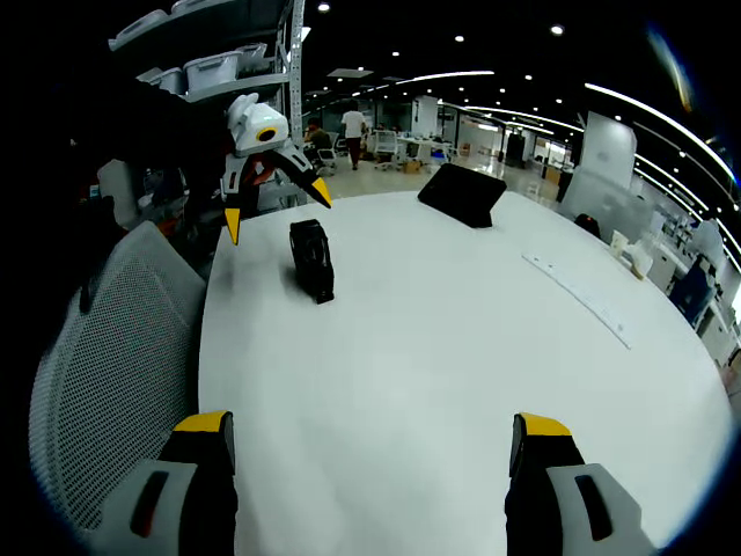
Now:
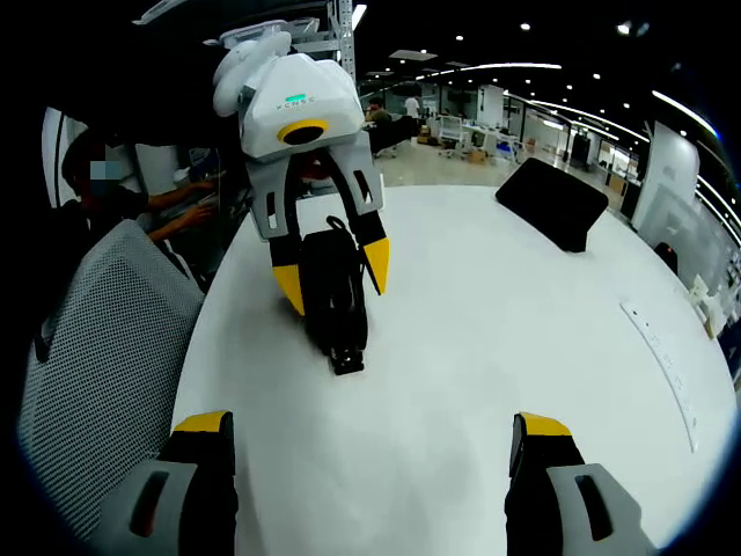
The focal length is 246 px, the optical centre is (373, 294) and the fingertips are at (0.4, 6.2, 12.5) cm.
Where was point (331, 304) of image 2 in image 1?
[314, 254]
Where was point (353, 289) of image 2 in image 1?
[324, 249]
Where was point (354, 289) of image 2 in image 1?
[325, 250]
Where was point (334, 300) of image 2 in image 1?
[315, 251]
